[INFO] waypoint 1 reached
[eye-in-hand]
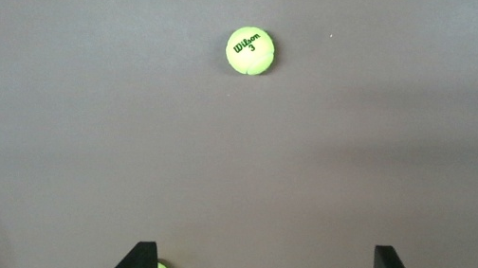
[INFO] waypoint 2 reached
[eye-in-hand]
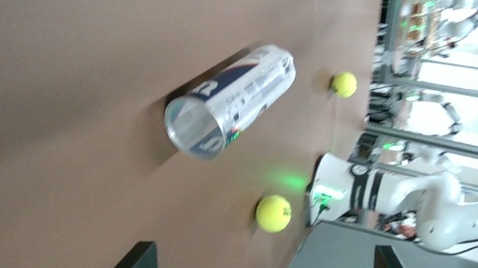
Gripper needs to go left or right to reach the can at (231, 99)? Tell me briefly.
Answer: For the can at (231, 99), it's left.
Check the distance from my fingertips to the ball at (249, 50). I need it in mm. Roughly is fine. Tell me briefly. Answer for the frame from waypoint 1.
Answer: Looks like 386 millimeters.
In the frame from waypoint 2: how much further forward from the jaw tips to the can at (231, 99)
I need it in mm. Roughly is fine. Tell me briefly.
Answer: The can at (231, 99) is 234 millimeters ahead.
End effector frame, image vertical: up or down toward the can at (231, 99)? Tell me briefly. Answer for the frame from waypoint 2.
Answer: I'd say up.
